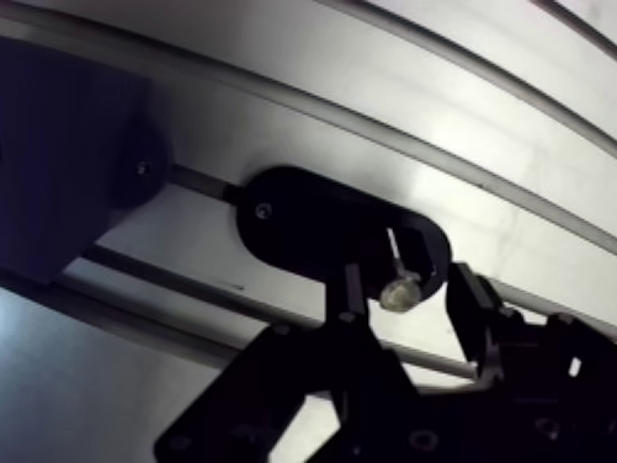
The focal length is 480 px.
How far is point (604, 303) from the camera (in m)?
0.252
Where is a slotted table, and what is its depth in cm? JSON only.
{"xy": [542, 159], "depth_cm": 22.3}
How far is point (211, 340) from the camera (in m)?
0.231
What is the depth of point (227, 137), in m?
0.203
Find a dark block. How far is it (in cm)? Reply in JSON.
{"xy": [38, 159], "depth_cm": 13.1}
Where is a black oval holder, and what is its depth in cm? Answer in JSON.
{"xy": [297, 216], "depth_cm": 20.5}
